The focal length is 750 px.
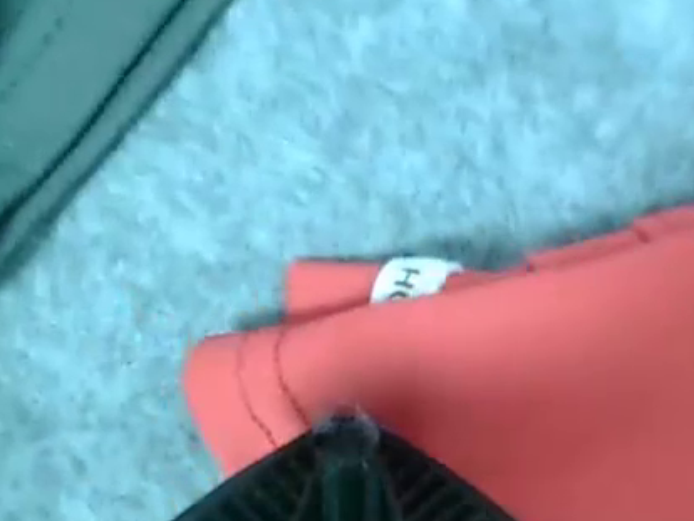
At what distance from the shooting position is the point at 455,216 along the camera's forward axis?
0.119m

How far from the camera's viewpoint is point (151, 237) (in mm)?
124

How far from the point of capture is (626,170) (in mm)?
115

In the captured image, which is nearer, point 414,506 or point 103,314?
point 414,506

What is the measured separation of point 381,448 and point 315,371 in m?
0.016

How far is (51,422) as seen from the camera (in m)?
0.131

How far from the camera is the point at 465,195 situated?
0.118m

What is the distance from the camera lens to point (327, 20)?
0.382 feet

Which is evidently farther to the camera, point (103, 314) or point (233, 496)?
point (103, 314)

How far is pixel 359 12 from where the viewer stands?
0.380 feet

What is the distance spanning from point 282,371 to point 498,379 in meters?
0.034

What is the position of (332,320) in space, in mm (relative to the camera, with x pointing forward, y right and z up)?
(119, -2, -9)

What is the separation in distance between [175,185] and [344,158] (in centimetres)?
2.7

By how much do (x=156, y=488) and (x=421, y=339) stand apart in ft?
0.178

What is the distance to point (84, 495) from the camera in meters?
0.132

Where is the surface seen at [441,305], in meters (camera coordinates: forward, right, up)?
(0.113, 0.014, -0.007)
